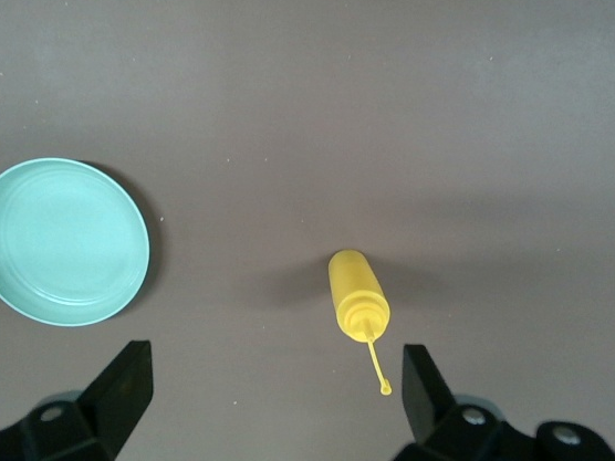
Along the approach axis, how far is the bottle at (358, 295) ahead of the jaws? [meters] 0.218 meters
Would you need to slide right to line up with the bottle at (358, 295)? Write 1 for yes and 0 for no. 1
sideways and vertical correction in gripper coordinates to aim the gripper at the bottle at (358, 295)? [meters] right by 0.058 meters and down by 0.055 meters
